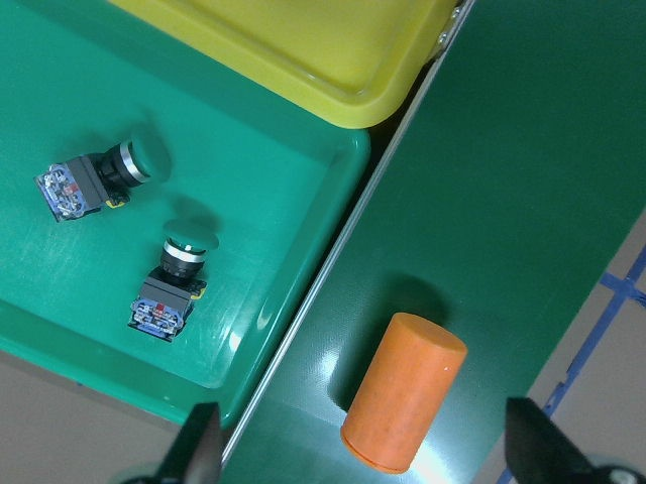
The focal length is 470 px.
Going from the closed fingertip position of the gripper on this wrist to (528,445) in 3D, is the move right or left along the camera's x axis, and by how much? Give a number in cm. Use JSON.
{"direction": "right", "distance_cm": 4.4}

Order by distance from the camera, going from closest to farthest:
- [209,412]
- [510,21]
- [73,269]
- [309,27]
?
1. [209,412]
2. [510,21]
3. [309,27]
4. [73,269]

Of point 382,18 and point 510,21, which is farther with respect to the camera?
point 382,18

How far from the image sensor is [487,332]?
28.7cm

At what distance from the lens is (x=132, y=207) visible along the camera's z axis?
13.16 inches

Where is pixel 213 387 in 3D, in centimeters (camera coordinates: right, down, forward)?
(-8.6, 11.2, 36.1)

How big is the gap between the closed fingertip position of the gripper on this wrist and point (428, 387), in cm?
11.0

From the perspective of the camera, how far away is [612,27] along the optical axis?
25.8 centimetres

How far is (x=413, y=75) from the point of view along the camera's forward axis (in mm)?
296

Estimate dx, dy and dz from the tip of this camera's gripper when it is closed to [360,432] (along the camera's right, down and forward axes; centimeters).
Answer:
(0.9, 5.1, 10.8)

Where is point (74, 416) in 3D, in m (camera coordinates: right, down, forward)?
(-0.195, 0.136, 0.363)

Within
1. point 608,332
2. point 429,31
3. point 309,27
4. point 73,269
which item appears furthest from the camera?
point 608,332

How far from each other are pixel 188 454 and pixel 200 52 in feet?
0.869

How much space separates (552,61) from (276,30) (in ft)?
0.571

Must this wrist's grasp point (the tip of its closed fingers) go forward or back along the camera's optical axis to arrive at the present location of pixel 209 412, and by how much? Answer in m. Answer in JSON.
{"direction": "back", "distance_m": 0.024}

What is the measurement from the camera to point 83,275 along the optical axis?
0.341m

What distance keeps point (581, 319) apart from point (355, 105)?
24.3cm

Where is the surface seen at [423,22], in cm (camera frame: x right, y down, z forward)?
(6.1, -13.6, 29.0)

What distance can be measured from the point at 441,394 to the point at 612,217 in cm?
14.4

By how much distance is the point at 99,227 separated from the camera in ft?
1.102

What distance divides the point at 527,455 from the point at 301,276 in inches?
8.20

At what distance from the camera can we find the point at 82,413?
0.363m

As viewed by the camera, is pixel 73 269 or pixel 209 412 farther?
pixel 73 269

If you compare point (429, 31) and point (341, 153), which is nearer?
point (429, 31)

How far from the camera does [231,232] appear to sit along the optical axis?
34.0cm

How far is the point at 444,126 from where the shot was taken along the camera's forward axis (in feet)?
0.864

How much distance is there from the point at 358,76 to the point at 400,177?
98mm
